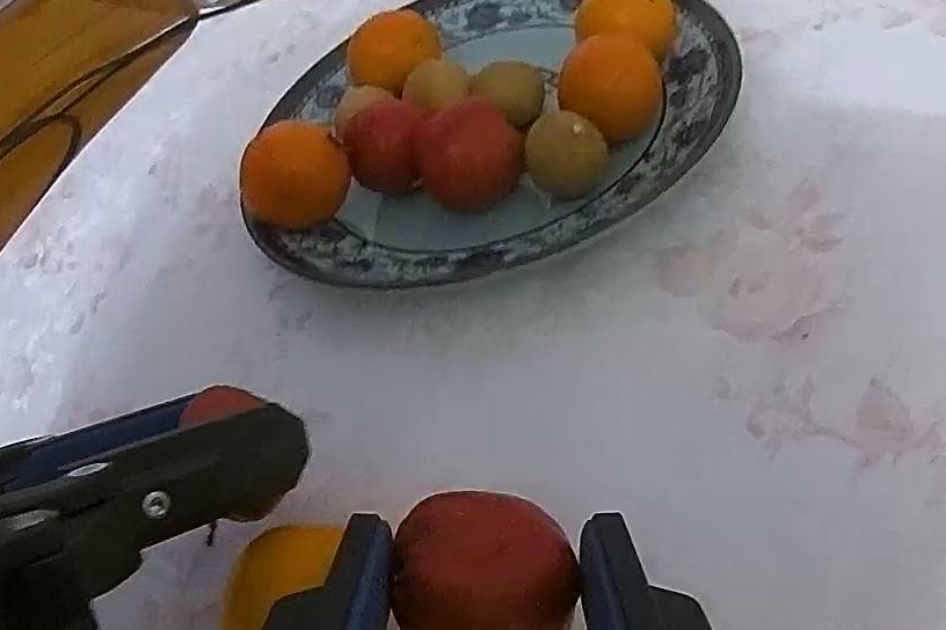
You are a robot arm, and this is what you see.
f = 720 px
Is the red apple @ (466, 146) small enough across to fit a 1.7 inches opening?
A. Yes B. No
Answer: A.
